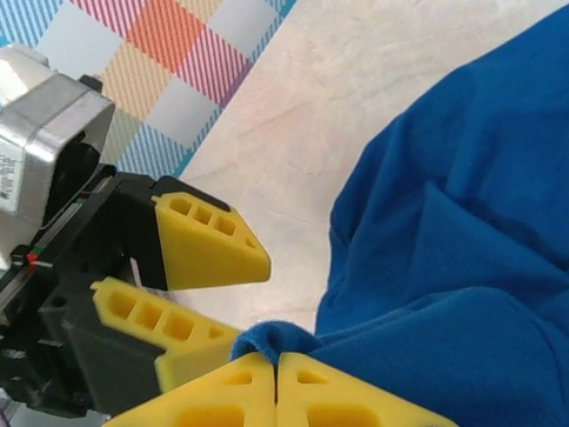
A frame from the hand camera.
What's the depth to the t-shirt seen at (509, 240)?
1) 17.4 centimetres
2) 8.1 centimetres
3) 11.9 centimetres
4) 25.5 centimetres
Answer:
4)
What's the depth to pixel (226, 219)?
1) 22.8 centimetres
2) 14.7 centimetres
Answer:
1)
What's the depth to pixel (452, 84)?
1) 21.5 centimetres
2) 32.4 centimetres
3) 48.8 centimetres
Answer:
2)
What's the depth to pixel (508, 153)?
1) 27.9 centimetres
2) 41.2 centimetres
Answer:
1)
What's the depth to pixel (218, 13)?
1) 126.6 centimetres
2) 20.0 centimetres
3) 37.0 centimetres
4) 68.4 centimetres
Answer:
4)
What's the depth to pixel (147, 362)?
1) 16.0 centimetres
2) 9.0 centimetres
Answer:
1)
